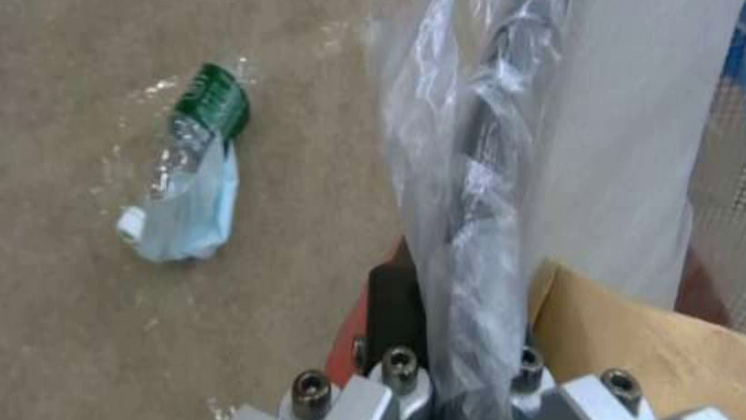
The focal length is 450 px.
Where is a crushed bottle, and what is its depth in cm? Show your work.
Pixel: (195, 162)
Opposite edges: (160, 151), (237, 189)
Span in the image = √((237 − 160)² + (189 − 151)²) = 86 px
True span ≈ 7.6 cm
Depth = focal length × true span ÷ span in the image = 450 × 7.6 ÷ 86 = 39.8 cm
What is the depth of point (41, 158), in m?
0.417
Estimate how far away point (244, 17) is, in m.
0.549
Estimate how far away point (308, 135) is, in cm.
51.6
